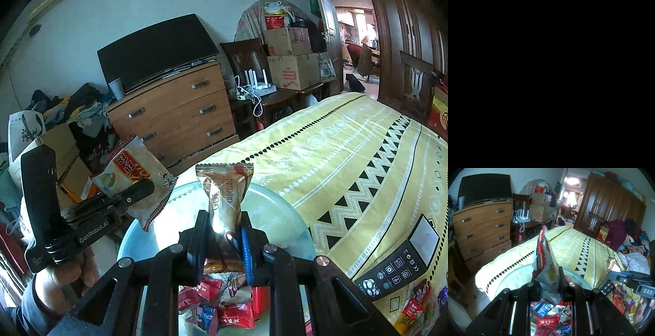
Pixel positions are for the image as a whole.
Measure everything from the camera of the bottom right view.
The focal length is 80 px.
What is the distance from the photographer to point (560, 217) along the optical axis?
3.119 metres

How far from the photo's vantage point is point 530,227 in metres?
1.175

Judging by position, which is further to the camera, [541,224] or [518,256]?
[541,224]

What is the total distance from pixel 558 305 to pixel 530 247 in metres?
0.388

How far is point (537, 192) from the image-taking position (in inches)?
50.42

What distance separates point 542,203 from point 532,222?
39.8 cm

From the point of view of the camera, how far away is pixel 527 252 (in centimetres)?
46.2

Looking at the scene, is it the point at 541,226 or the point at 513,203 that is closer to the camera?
the point at 513,203

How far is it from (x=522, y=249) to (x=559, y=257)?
9.55 inches

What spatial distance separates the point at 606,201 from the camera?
133.2 centimetres

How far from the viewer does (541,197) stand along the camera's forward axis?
1.239 metres

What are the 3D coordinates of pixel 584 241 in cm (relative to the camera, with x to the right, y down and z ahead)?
(41.2, -11.3, 87.4)

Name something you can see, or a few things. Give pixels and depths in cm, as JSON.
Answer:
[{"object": "rice cracker packet", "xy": [545, 255], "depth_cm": 8.3}, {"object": "yellow patterned bedspread", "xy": [577, 245], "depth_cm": 73.0}]

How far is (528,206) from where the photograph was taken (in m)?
1.311

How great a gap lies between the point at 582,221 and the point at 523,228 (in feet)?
5.123

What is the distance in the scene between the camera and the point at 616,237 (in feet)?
3.701

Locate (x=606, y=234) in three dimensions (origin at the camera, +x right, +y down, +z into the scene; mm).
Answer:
(1092, -320, 1243)

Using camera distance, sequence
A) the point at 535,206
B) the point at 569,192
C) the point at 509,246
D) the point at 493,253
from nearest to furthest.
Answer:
the point at 493,253 → the point at 509,246 → the point at 535,206 → the point at 569,192
